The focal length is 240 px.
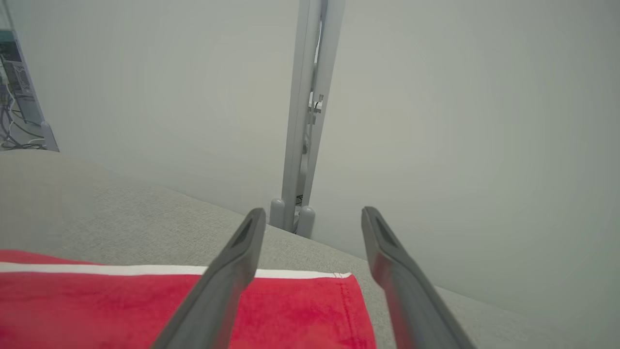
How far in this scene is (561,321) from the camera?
1.519 feet

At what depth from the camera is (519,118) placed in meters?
0.372

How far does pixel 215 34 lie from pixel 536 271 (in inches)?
31.56

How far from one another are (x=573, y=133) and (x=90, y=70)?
1116mm

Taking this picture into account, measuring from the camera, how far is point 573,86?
330 mm

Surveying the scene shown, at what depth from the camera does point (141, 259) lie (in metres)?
0.240

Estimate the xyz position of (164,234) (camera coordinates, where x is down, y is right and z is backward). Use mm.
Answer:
(70, -170, -279)

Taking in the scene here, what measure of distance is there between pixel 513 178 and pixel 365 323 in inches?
14.70

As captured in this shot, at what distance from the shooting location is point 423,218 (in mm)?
500

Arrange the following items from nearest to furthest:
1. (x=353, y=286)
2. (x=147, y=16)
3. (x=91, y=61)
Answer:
(x=353, y=286), (x=147, y=16), (x=91, y=61)

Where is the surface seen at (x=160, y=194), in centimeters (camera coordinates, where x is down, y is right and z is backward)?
(3.0, -22.4, -35.7)

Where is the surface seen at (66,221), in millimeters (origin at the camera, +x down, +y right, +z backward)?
(53, -278, -262)

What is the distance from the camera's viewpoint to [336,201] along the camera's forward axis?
570 millimetres

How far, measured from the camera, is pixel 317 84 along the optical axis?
47.9 centimetres

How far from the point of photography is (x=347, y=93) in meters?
0.464

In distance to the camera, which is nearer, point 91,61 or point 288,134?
point 288,134

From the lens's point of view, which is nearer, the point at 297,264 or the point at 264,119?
the point at 297,264

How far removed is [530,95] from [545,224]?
231 mm

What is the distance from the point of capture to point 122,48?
23.46 inches

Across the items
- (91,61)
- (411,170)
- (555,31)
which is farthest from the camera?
(91,61)

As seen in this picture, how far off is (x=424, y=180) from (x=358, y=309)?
314 millimetres

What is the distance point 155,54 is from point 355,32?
19.00 inches

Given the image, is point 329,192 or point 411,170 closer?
point 411,170
